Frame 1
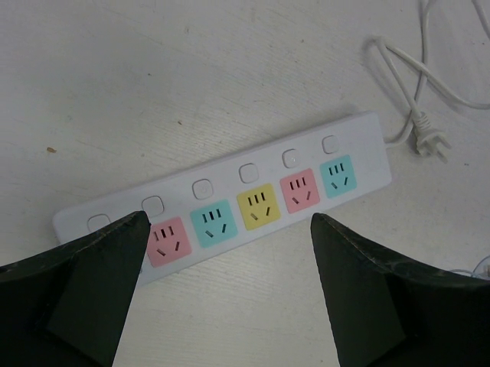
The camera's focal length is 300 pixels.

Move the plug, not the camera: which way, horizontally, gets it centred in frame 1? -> left
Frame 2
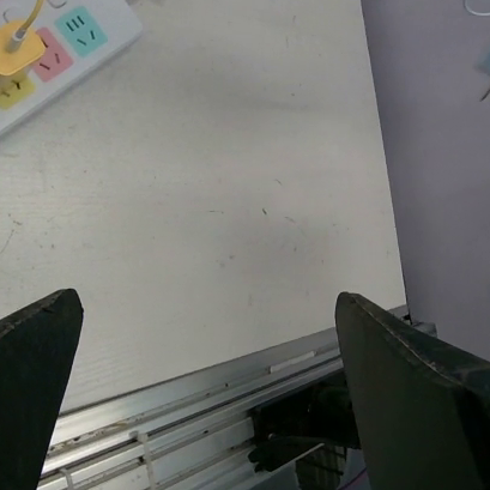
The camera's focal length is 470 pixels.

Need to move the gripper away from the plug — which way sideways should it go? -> right
